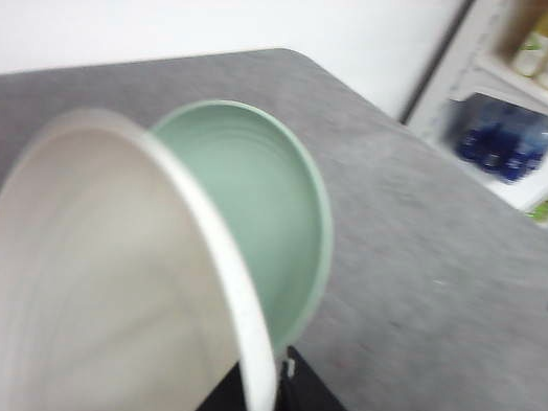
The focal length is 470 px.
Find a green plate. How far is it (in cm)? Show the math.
Pixel: (260, 177)
Edges: (208, 101), (318, 300)
Size in pixels = √((318 - 208)² + (300 - 101)²) = 227 px
Physical size ≈ 16.4 cm
Depth = focal length × physical size / size in pixels = 470 × 16.4 / 227 = 34.0 cm
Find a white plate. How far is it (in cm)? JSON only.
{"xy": [112, 303], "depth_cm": 17.9}
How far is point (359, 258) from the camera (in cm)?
55.3
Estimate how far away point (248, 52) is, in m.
0.85
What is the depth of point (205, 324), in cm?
15.6
